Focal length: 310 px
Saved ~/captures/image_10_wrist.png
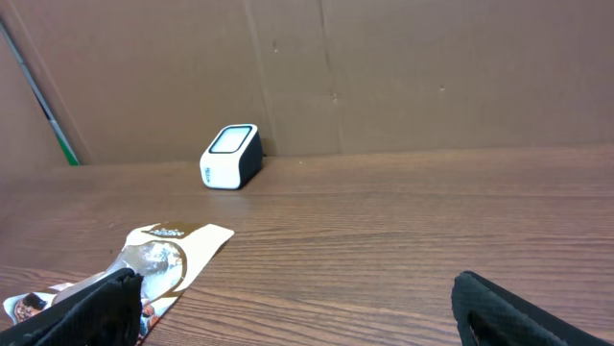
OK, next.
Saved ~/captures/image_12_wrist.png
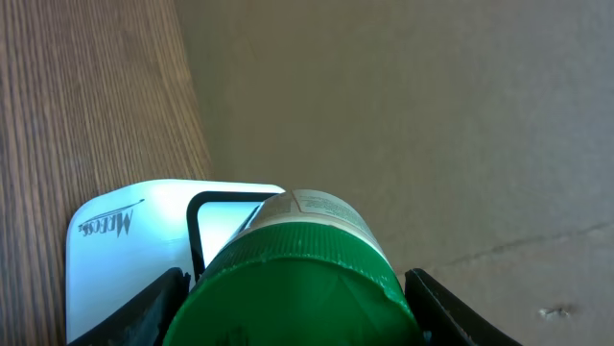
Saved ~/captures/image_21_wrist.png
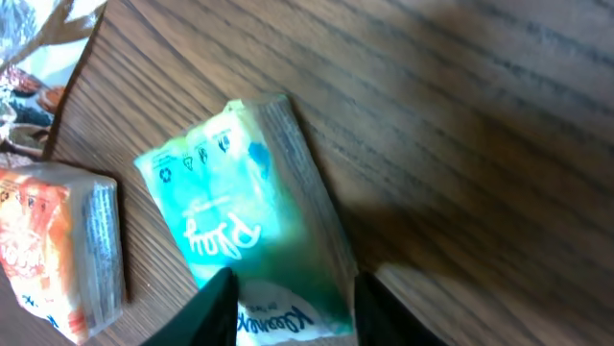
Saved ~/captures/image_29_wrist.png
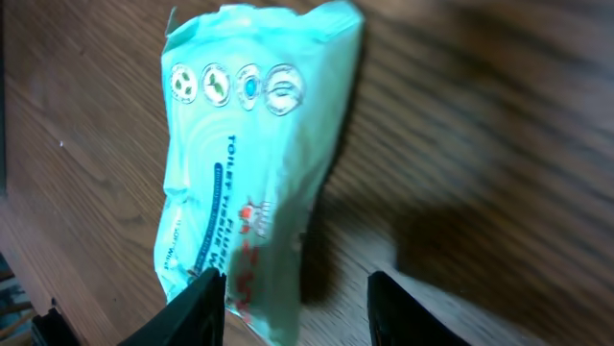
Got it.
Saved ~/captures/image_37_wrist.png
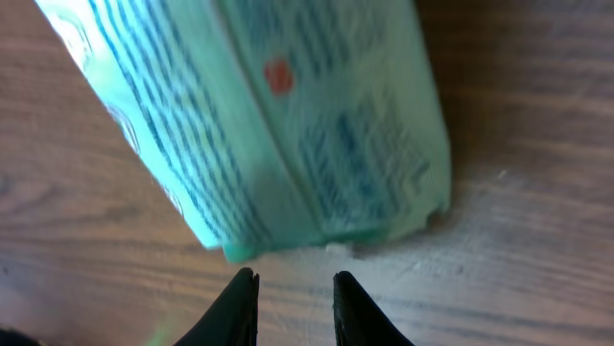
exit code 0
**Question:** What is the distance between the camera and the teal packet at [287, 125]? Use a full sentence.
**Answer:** From the lens, the teal packet at [287, 125] is about 6.3 centimeters away.

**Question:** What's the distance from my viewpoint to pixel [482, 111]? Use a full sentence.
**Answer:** From the viewpoint of this photo, pixel [482, 111] is 7.0 centimeters away.

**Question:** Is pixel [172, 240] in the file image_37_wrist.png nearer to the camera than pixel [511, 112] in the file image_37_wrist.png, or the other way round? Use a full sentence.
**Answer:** Of pixel [172, 240] in the file image_37_wrist.png and pixel [511, 112] in the file image_37_wrist.png, the one nearer the lens is pixel [511, 112] in the file image_37_wrist.png.

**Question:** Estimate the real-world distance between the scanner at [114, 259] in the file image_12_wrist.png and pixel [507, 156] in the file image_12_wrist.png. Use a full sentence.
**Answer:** As the crow flies, the scanner at [114, 259] in the file image_12_wrist.png to pixel [507, 156] in the file image_12_wrist.png is 25.4 centimeters.

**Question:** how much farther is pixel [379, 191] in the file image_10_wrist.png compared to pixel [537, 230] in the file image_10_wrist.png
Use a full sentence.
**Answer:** Pixel [379, 191] in the file image_10_wrist.png is more remote from the camera than pixel [537, 230] in the file image_10_wrist.png by 13.6 centimeters.

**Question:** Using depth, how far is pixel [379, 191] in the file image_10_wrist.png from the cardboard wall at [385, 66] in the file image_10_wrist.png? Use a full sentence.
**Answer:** The distance separating pixel [379, 191] in the file image_10_wrist.png and the cardboard wall at [385, 66] in the file image_10_wrist.png is roughly 22.7 centimeters.

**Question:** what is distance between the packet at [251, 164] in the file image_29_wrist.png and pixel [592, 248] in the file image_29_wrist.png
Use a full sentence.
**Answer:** The actual distance between the packet at [251, 164] in the file image_29_wrist.png and pixel [592, 248] in the file image_29_wrist.png is close to 9.2 centimeters.

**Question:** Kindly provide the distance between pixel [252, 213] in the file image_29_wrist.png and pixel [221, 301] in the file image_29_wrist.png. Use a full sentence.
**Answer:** Between pixel [252, 213] in the file image_29_wrist.png and pixel [221, 301] in the file image_29_wrist.png, the distance is 2.7 centimeters.

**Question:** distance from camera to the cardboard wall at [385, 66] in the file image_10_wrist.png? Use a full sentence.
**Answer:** The depth of the cardboard wall at [385, 66] in the file image_10_wrist.png is 55.1 centimeters.

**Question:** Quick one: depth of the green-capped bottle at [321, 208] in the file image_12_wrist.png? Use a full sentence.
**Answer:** From the look of it, the green-capped bottle at [321, 208] in the file image_12_wrist.png is 9.9 centimeters from the camera.

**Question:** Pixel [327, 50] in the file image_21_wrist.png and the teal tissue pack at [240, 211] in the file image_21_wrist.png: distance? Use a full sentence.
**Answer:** distance from pixel [327, 50] in the file image_21_wrist.png to the teal tissue pack at [240, 211] in the file image_21_wrist.png is roughly 5.6 centimeters

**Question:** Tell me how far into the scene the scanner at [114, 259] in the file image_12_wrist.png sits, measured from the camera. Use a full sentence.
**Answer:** The camera's distance to the scanner at [114, 259] in the file image_12_wrist.png comes out to 15.2 centimeters.

